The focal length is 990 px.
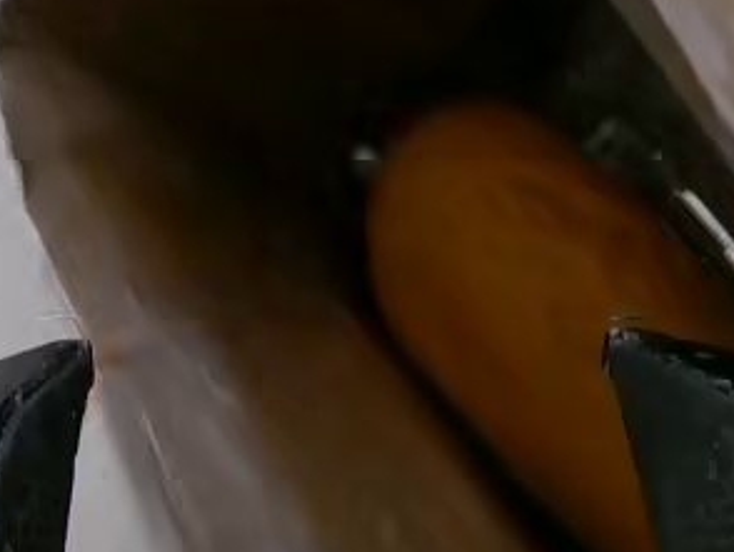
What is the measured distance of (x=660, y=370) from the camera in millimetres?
94

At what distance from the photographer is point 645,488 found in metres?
0.099

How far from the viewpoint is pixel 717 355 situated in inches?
3.60

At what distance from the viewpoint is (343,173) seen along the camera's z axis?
189 millimetres
